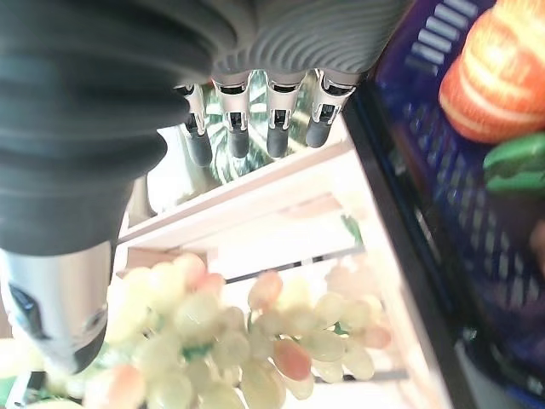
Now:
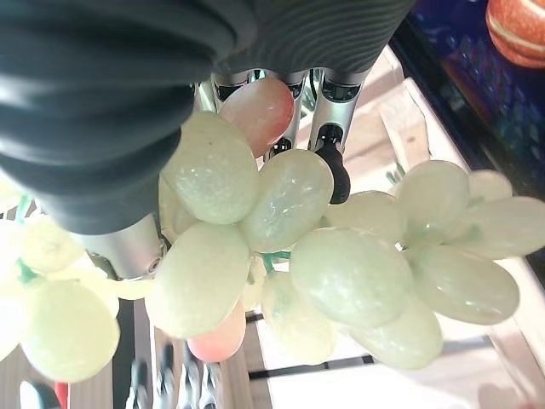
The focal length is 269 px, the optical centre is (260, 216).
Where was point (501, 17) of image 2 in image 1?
[449, 97]
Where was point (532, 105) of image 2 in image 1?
[469, 174]
